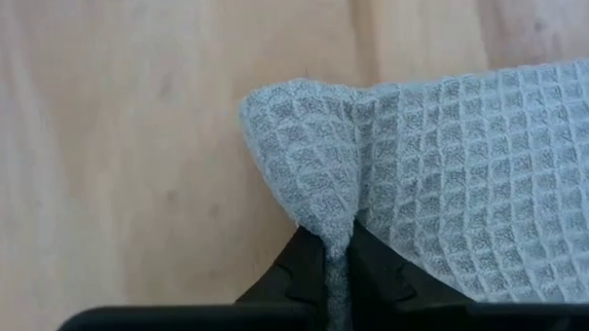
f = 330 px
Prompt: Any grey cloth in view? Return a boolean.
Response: True

